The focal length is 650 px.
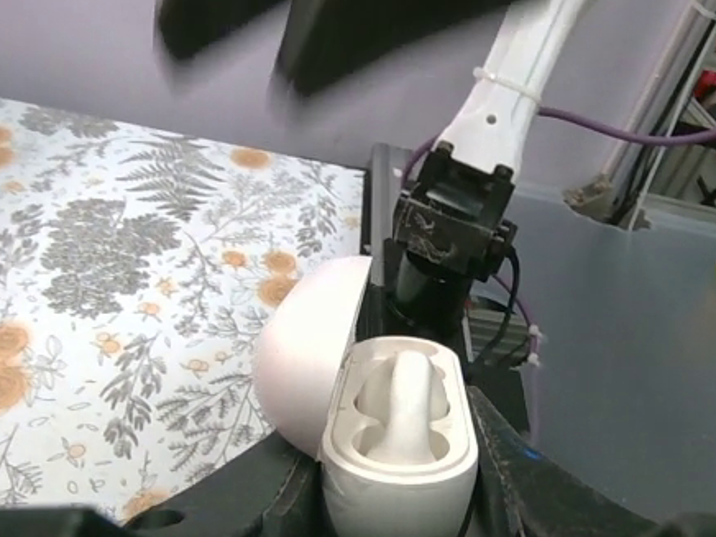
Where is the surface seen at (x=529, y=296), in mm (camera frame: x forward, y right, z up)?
(617, 167, -27)

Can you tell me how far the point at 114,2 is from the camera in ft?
2.241

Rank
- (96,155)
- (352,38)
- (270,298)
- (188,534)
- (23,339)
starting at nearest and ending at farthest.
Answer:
(188,534) < (352,38) < (23,339) < (270,298) < (96,155)

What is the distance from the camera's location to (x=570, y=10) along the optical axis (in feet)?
1.482

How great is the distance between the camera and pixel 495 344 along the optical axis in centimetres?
54.1

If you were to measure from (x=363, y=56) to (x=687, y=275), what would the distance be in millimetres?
680

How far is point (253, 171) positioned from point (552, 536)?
0.653 meters

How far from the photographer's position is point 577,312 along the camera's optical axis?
612 millimetres

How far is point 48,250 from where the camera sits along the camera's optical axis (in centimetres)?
53.2

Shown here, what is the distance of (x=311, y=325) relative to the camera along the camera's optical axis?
0.101 meters

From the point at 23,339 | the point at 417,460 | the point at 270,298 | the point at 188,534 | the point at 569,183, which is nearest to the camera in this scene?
the point at 188,534

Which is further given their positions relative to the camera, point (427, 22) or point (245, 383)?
point (245, 383)

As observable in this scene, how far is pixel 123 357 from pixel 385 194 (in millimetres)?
339

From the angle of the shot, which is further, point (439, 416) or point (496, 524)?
point (439, 416)

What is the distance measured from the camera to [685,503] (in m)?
0.452

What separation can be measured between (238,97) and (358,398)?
0.680 meters

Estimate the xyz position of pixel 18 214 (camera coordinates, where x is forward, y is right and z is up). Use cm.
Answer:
(56.1, -28.2, 4.4)

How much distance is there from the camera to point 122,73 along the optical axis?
72.5cm

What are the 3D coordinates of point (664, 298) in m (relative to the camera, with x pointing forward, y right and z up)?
(0.664, 0.327, -0.031)

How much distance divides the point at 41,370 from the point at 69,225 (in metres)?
0.164

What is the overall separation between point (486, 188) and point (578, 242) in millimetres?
309

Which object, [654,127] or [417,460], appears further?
[654,127]

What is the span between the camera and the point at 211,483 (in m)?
0.088
